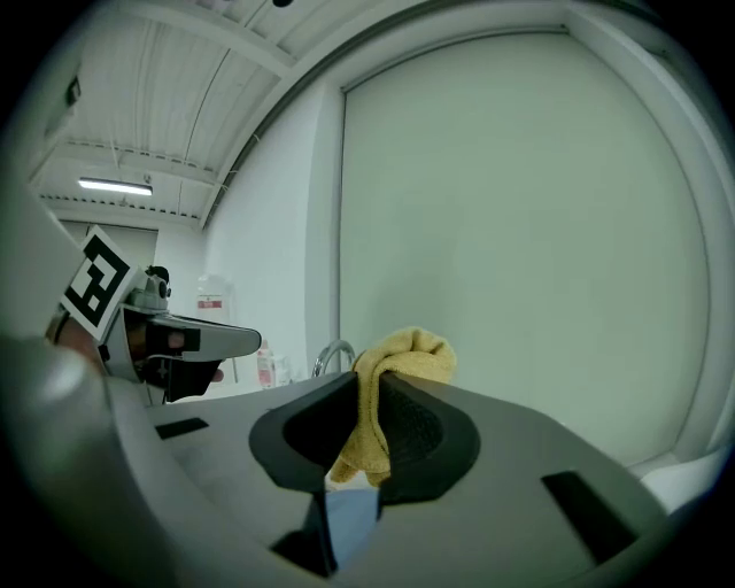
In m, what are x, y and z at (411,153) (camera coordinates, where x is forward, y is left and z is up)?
(0.549, -0.170, 0.529)

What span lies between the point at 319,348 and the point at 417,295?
0.416 metres

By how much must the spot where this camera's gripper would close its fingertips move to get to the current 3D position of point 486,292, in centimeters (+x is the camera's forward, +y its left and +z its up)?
(31.7, -33.5, 5.2)

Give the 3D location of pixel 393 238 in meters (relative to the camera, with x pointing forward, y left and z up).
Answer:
(0.587, -0.092, 0.187)

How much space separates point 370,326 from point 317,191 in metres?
0.591

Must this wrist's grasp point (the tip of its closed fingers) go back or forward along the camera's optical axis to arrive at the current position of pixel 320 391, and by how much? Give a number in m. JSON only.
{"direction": "back", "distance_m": 0.028}

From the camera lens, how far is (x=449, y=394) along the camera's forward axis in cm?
7.1

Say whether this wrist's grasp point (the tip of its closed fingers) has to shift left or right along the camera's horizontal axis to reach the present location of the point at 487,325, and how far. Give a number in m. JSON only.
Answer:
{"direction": "right", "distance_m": 0.337}

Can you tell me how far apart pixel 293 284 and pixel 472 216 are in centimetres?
66.1

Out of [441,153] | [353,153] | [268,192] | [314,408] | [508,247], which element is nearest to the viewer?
[314,408]

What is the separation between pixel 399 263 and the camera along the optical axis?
1.876ft

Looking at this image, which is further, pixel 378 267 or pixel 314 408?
pixel 378 267

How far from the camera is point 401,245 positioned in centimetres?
57.0

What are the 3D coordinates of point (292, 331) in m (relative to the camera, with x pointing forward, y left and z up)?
(0.650, 0.297, -0.157)

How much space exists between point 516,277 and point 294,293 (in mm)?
727

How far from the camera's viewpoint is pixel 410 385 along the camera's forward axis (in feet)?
0.275

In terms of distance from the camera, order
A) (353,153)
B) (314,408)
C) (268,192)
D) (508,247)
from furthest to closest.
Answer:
(268,192), (353,153), (508,247), (314,408)

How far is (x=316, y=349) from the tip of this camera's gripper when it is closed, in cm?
58.4

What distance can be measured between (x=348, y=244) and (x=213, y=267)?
2.192m

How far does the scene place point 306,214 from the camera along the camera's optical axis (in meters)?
0.619

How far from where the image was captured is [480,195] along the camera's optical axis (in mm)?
427

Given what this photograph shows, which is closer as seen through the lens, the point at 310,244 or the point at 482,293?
the point at 482,293

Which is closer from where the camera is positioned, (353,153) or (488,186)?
(488,186)

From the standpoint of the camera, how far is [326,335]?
2.199 ft

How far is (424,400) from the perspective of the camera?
0.226 ft

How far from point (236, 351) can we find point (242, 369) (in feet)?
4.196

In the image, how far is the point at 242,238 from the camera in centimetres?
106.1
